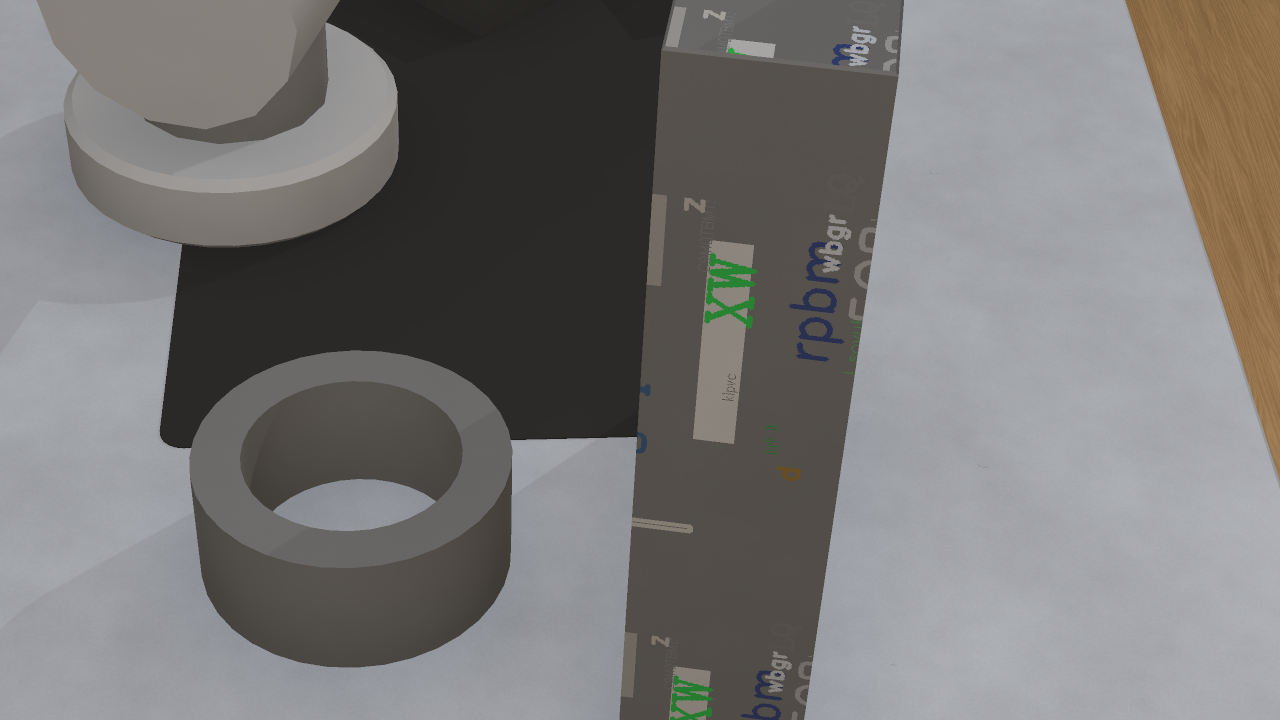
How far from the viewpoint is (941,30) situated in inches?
41.91

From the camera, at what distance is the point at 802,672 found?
645 millimetres

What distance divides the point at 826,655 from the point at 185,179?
335 mm

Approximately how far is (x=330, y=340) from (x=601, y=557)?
6.28 inches

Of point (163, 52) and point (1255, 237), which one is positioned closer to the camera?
point (163, 52)

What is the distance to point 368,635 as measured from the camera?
28.33 inches

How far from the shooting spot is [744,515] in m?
0.607

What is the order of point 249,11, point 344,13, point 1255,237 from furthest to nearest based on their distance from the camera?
point 1255,237 > point 344,13 > point 249,11

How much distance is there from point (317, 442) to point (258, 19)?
17.2cm

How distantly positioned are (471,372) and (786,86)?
355mm

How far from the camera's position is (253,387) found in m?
0.763

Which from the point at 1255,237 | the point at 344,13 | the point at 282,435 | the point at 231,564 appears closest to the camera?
the point at 231,564

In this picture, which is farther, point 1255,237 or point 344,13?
point 1255,237

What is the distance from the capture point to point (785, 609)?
629 millimetres

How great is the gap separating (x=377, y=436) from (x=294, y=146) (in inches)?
6.73

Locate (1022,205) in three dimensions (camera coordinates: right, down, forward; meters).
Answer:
(0.170, -0.068, 0.954)

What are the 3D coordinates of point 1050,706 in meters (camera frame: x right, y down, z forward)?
(0.139, 0.118, 0.730)

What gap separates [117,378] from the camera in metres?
0.836

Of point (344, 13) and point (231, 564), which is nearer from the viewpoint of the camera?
point (231, 564)

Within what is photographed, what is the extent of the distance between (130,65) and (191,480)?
0.214 meters

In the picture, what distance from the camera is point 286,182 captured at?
88.5cm

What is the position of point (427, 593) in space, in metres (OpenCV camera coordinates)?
(-0.071, 0.078, 0.717)

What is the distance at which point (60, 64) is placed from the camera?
1004mm
